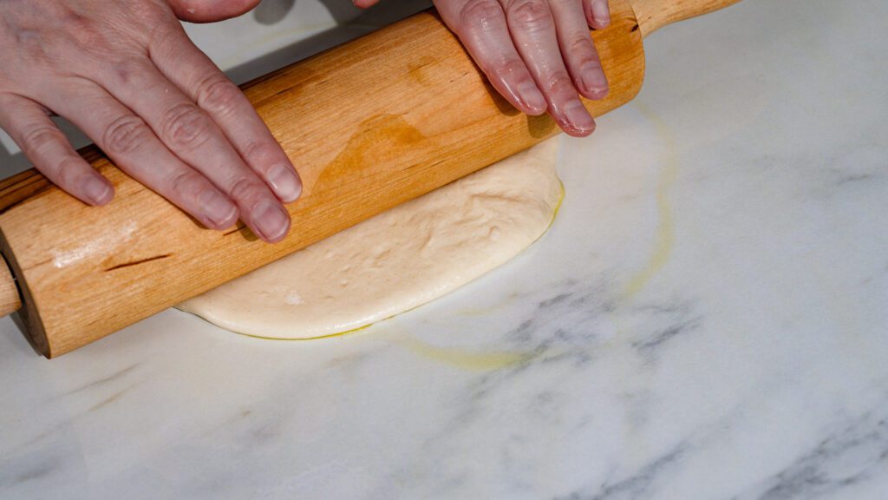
Q: How far is the flattened dough at (396, 255) from me, looking through this camera? Measure in m.
A: 0.557 metres
Q: What's the range from the camera to the spot at (348, 177)? Measure in m.
A: 0.533 metres
Q: Depth estimate for the spot at (166, 99), please. Measure in m.
A: 0.507 metres
Q: How far is the spot at (346, 329) from where the picture was taken? Measure in m.
A: 0.538 metres
Q: How far away from the viewer does the spot at (676, 169) sit? Measure in m.
A: 0.596 metres
Q: Can you estimate how far the flattened dough at (396, 255) is from the spot at (676, 169)? Measure in m.
A: 0.132 metres
